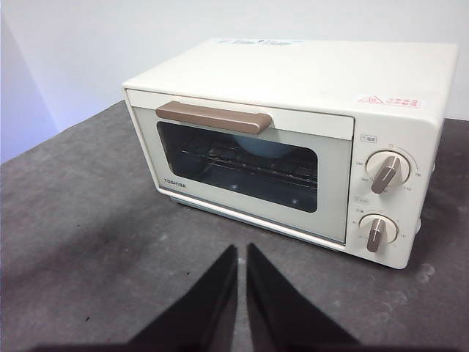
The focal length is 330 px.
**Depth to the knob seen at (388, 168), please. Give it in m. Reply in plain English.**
The knob seen at (388, 168) lies at roughly 0.277m from the camera.

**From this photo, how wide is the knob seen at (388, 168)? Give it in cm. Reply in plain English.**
The true width of the knob seen at (388, 168) is 3.3cm.

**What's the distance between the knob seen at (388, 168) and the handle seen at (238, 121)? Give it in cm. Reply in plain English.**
Measured point to point, the knob seen at (388, 168) and the handle seen at (238, 121) are 14.3cm apart.

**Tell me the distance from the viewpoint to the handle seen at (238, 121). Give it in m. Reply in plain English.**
Seen from the camera, the handle seen at (238, 121) lies at a depth of 0.326m.

